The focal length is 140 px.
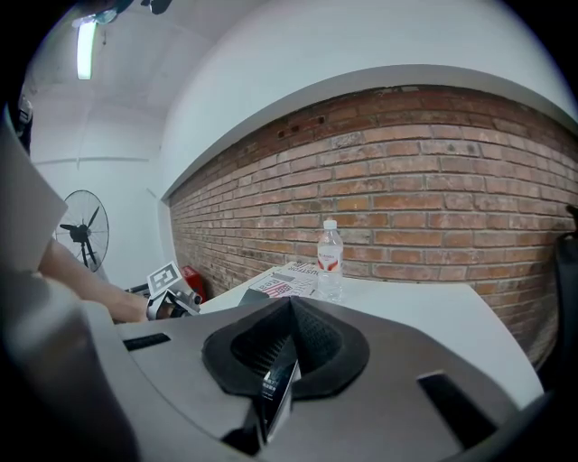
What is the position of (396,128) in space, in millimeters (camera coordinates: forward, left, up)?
(321, -356, 336)

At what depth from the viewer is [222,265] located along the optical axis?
3.191 ft

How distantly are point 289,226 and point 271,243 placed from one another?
13.7cm

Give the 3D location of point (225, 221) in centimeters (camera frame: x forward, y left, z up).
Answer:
(87.3, 43.6, 5.4)

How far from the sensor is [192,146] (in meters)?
0.796

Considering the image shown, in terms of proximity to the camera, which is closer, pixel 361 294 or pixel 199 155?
pixel 361 294

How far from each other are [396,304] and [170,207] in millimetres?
2785

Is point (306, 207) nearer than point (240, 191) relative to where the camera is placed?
Yes

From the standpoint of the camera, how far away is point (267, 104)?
1.349 ft

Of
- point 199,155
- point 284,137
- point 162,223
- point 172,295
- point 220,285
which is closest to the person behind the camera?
point 172,295

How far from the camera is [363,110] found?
1.197ft

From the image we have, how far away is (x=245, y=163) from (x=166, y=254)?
2282mm

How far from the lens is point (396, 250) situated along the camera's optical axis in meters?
0.381

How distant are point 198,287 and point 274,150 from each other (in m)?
1.276

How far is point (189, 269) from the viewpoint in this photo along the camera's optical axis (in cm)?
115.7

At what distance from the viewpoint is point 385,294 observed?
0.344m

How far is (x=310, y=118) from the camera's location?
476mm

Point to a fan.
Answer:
(79, 231)
